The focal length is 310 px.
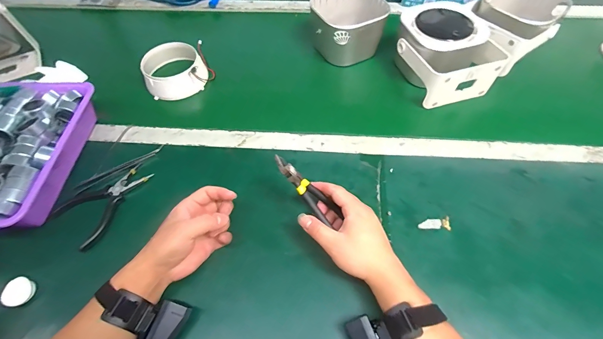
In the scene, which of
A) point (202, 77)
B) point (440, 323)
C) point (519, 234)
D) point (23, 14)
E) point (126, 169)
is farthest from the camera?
point (23, 14)

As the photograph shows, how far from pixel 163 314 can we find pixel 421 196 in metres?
0.400

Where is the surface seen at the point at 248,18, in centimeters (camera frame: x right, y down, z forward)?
(-14.3, -41.1, 84.0)

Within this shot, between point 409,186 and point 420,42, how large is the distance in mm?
281

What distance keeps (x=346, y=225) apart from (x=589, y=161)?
0.455 m

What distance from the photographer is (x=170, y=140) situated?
569mm

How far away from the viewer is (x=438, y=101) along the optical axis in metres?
0.591

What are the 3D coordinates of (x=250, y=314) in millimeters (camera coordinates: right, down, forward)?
(-67, 190, 405)

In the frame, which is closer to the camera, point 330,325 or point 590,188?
point 330,325

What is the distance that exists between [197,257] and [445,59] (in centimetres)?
55.5

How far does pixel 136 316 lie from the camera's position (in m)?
0.356

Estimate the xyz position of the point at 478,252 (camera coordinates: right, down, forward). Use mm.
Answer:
(258, 121, 451)

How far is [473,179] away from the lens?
0.508 metres

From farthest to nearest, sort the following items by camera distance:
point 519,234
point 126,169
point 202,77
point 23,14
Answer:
point 23,14, point 202,77, point 126,169, point 519,234

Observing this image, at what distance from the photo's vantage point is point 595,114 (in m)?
0.775

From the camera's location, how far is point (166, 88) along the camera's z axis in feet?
2.007

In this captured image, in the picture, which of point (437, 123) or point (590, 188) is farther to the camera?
point (437, 123)

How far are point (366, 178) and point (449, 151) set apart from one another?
160 mm

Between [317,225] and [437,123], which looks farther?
[437,123]

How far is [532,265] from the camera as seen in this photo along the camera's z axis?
0.447m

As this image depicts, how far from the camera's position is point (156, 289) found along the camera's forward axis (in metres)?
0.380

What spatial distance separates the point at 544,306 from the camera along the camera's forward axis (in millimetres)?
421

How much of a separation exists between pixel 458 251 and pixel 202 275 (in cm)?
36.7
